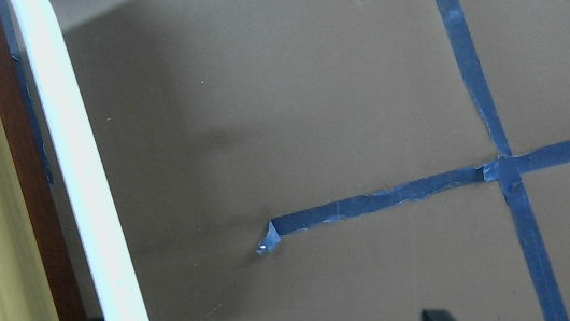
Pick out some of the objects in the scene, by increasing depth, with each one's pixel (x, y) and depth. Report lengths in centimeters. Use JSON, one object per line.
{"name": "blue tape", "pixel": [537, 154], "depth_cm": 23.9}
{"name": "blue tape", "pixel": [422, 189], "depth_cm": 25.0}

